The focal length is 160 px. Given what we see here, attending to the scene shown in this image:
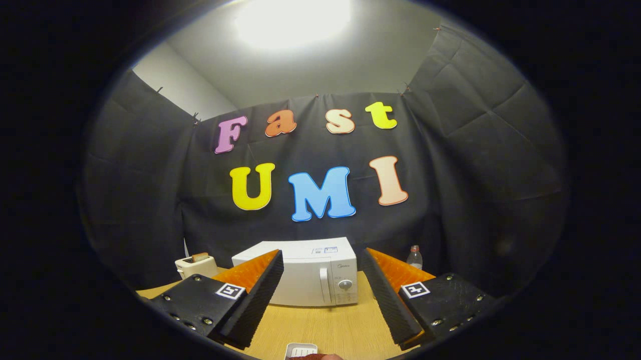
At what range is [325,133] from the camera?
981 millimetres

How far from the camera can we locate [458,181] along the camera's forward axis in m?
0.614

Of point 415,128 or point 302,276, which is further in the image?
point 415,128

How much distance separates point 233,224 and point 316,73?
7.668ft

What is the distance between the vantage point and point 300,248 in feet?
1.782

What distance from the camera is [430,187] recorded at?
2.482 ft

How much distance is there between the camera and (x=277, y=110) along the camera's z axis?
1080 mm

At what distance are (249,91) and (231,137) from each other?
5.852 feet

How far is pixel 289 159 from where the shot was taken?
958mm

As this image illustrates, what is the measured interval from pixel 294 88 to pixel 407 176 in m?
2.277

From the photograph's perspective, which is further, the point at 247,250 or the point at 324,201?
the point at 324,201

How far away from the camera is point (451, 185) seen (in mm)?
652

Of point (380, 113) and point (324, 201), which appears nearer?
point (324, 201)

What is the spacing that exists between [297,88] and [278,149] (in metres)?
1.822

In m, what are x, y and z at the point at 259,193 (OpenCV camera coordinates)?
(-0.388, 0.048, 0.913)

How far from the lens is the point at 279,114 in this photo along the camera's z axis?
1059 millimetres

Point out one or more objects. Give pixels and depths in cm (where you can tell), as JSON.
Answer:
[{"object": "wooden table", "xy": [331, 328]}, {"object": "toaster", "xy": [196, 265]}, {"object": "small white tray", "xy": [301, 349]}, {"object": "white microwave", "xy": [308, 272], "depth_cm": 41.0}, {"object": "bottle", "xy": [414, 257], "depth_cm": 44.5}]

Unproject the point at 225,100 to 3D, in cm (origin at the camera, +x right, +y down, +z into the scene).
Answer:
(-169.6, -167.8, 200.7)
